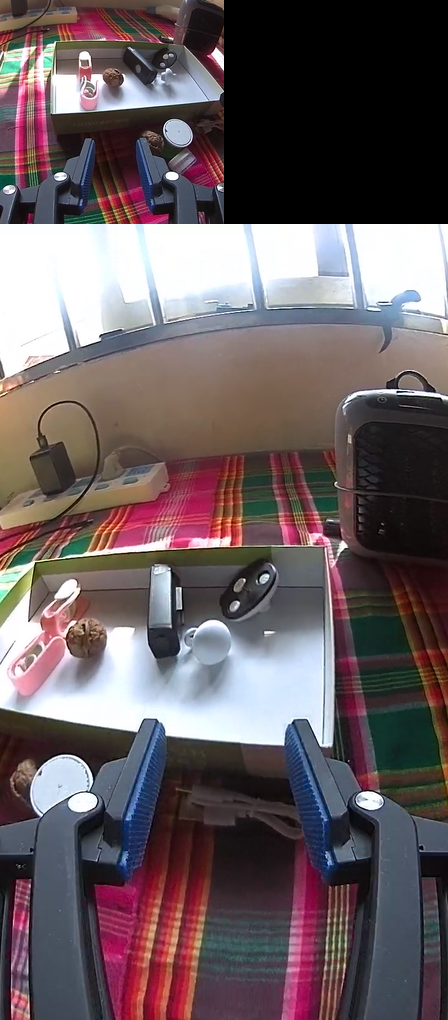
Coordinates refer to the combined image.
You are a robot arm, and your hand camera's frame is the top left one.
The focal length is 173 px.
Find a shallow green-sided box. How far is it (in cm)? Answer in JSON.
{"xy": [195, 73], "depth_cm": 28.7}
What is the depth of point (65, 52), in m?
0.262
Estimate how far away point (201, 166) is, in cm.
17.5
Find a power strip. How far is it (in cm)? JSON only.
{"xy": [29, 18], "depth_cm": 34.9}
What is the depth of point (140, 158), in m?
0.100
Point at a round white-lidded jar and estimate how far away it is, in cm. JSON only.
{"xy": [177, 134], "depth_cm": 16.4}
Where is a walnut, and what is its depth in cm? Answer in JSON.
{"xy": [113, 76], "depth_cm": 22.5}
